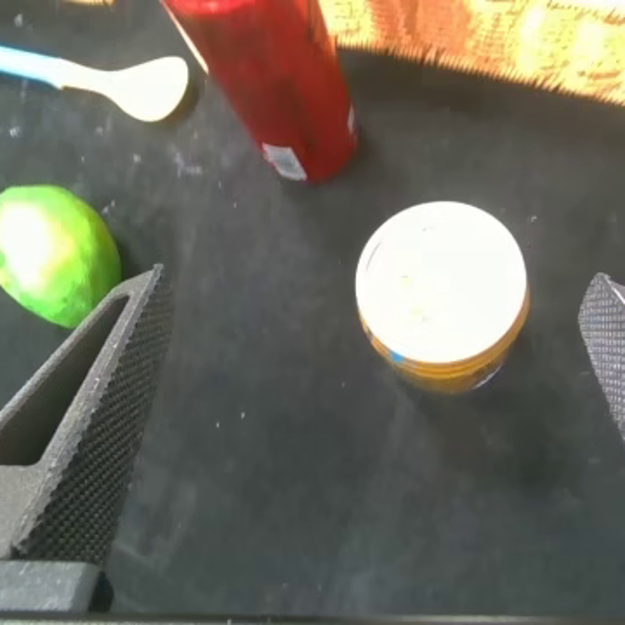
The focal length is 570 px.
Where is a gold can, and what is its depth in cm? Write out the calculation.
Position in the image: (443, 290)
Edge pixels: (392, 365), (492, 216)
Apparent size = sqrt((492 - 392)^2 + (365 - 216)^2) = 179 px
Real size ≈ 6.4 cm
Distance = focal length * real size / apparent size = 570 * 6.4 / 179 = 20.4 cm
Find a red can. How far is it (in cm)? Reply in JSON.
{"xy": [264, 78], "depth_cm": 23.0}
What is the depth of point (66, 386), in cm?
9.1
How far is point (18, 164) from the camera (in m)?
0.372
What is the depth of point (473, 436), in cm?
27.0
